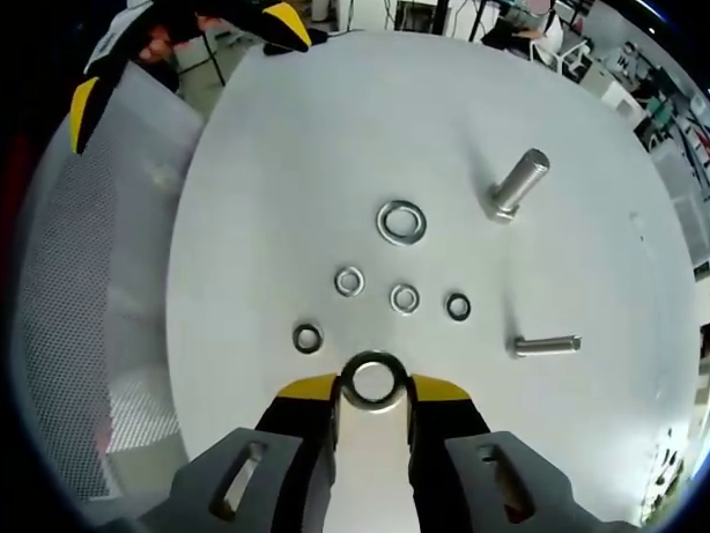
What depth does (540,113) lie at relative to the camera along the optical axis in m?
0.235

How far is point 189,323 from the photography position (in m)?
0.153

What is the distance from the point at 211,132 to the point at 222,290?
0.639 feet

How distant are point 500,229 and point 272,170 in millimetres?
196

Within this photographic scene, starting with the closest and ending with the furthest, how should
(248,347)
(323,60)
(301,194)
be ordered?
(248,347) < (301,194) < (323,60)

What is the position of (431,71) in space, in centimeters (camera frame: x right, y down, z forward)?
(10.4, -27.6, 25.1)

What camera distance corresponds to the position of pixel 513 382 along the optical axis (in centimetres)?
13.5

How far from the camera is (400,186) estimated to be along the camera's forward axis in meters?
0.183

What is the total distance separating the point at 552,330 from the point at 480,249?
0.304 feet

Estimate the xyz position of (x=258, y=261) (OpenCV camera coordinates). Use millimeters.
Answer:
(-69, -3, 166)

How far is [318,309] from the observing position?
15.5 cm

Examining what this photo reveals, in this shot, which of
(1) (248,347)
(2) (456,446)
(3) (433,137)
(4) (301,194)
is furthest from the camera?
(3) (433,137)

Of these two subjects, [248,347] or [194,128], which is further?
[194,128]

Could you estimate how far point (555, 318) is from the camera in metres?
0.147

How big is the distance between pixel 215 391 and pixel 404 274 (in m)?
0.158

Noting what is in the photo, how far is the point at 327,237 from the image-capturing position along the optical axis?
170 millimetres

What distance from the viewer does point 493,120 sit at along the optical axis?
217 millimetres

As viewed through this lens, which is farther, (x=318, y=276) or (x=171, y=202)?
(x=171, y=202)

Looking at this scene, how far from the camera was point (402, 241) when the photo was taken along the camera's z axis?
6.61 inches

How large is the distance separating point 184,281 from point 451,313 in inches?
7.96

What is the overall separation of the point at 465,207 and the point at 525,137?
163 mm

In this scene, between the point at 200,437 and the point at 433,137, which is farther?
the point at 433,137

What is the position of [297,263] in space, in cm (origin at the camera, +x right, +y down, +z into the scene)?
(-3.9, -0.2, 16.5)
